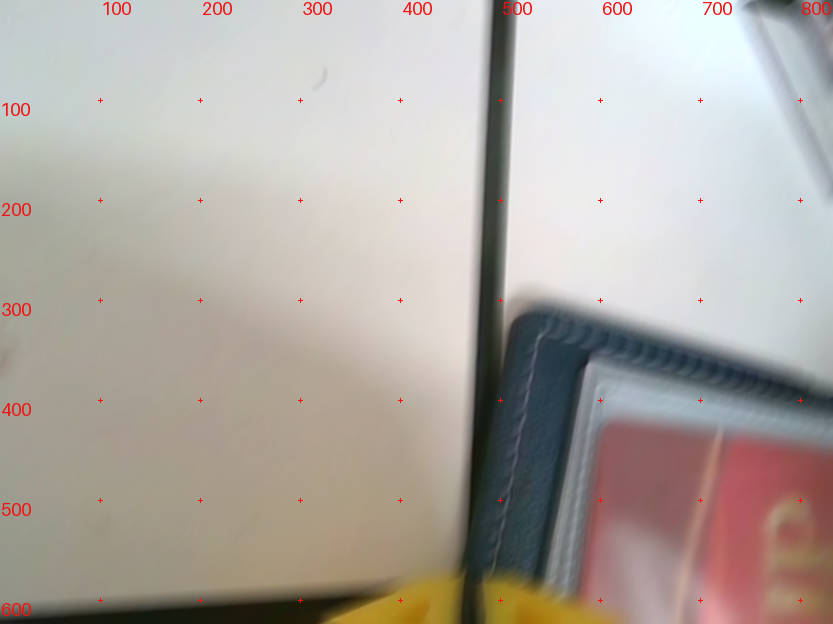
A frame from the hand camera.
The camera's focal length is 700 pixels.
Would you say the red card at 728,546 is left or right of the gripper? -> right
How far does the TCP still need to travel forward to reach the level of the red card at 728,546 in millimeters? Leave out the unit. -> 10
